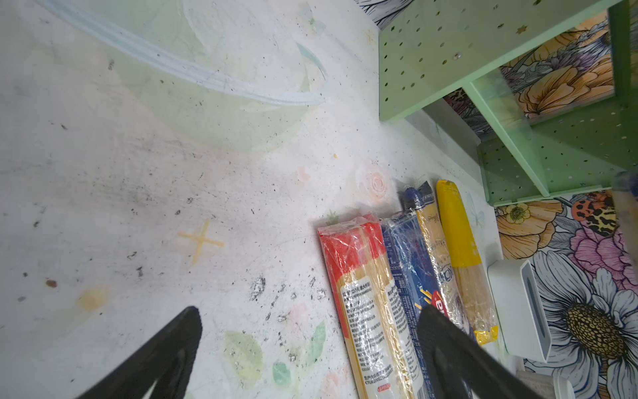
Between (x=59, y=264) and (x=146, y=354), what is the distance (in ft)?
0.349

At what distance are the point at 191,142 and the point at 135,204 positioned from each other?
2.28 inches

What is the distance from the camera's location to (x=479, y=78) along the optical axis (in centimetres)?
31.2

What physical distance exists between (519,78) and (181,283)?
80.7 cm

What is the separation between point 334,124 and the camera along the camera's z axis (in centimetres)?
29.4

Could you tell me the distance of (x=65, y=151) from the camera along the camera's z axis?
0.134m

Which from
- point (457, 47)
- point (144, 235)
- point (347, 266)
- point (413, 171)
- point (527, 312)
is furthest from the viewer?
point (527, 312)

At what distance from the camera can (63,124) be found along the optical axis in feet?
0.447

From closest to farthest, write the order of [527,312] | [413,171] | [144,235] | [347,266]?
[144,235], [347,266], [413,171], [527,312]

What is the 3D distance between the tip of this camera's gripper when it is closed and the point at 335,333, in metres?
0.158

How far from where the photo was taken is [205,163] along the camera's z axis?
7.18 inches

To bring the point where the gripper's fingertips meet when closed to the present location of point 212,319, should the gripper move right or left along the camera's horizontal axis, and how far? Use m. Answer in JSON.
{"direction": "left", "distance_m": 0.071}

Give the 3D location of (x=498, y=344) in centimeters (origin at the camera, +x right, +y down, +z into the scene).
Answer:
(39.9, 30.3, 47.5)

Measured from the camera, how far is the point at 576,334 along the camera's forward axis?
53.9 cm

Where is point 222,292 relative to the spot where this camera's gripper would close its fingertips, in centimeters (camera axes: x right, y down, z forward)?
(-6.7, 2.0, 7.6)

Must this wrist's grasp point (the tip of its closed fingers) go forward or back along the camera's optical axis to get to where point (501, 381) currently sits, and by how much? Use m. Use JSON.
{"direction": "back", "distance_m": 0.035}

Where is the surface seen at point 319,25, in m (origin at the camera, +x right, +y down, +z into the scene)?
(0.012, -0.225, 0.321)

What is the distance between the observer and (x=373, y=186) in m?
0.318

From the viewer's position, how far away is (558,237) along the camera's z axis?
600mm

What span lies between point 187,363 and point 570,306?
0.863 metres

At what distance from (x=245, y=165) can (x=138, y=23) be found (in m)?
0.129

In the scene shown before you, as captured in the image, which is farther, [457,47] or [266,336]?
[457,47]

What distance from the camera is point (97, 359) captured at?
124 millimetres

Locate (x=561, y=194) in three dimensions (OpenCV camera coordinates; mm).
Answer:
(589, 5, 525)

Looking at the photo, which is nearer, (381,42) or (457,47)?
(457,47)

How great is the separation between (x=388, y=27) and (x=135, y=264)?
0.502m

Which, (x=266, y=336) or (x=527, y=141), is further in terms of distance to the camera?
(x=527, y=141)
